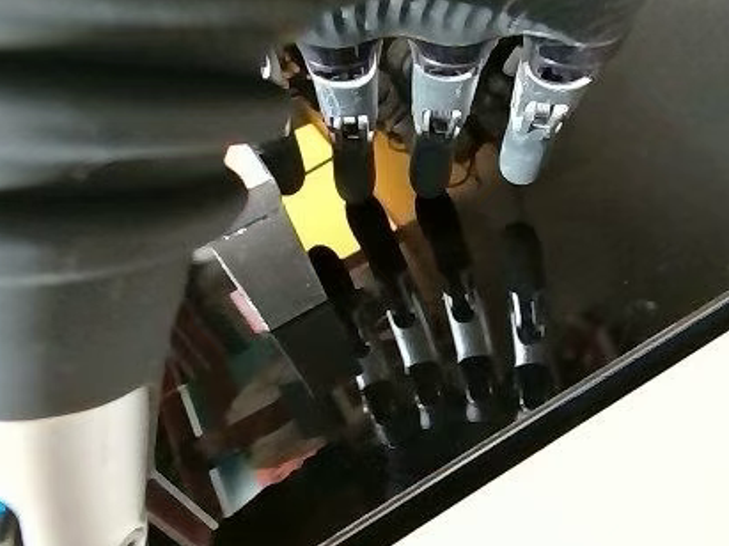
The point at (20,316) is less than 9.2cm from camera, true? yes
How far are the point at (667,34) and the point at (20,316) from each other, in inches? 6.1in
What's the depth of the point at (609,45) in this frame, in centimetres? 9.3cm
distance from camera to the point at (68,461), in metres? 0.059m
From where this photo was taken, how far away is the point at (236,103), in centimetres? 5.0cm
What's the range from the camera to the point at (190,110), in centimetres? 4.7cm
